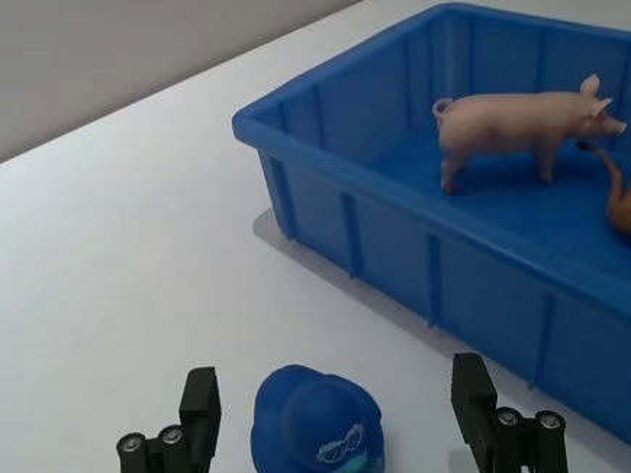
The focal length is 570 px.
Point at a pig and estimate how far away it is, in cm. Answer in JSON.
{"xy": [477, 124], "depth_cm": 28.1}
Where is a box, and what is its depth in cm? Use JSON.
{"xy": [515, 264], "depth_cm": 17.4}
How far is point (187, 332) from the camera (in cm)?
26.1
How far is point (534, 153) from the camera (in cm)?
29.5
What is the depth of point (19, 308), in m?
0.29
